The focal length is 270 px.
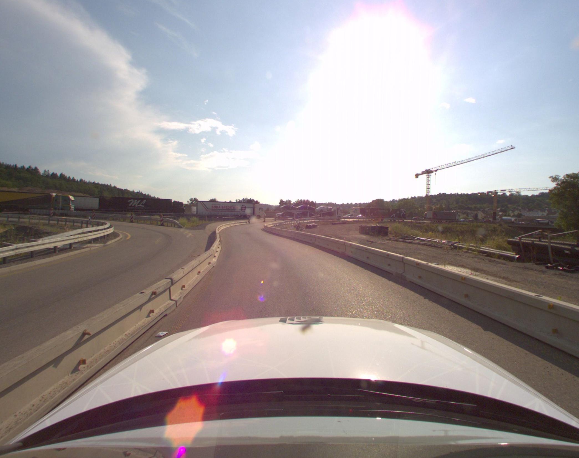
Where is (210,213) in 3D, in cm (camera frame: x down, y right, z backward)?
(-373, -1895, -6517)

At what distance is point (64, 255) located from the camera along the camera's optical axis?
1117cm

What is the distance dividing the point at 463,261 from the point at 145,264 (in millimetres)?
12982

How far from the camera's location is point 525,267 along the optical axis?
10.4 m

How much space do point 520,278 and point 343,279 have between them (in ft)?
21.2

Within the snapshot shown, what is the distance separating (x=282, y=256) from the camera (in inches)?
402

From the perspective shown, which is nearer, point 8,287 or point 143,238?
point 8,287

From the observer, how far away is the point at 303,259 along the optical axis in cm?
930

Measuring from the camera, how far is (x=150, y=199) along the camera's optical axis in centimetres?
5956

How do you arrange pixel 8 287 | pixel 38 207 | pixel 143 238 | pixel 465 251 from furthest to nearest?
pixel 38 207
pixel 143 238
pixel 465 251
pixel 8 287

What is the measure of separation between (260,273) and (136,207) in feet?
200

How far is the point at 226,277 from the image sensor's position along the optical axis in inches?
271

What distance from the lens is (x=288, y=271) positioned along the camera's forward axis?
24.4 feet

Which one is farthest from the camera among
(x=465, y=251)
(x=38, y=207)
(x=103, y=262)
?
(x=38, y=207)

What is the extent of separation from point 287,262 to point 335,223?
192ft

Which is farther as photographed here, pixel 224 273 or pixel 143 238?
pixel 143 238

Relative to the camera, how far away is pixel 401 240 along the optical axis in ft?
73.9

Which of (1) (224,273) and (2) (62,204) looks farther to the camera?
(2) (62,204)

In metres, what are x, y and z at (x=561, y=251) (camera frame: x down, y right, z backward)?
(0.93, 11.48, -11.04)

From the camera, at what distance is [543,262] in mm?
11376

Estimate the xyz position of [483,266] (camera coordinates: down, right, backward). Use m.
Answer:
(1.48, 7.84, -10.71)

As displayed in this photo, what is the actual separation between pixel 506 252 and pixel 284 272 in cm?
1337

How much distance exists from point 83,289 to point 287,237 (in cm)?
1384
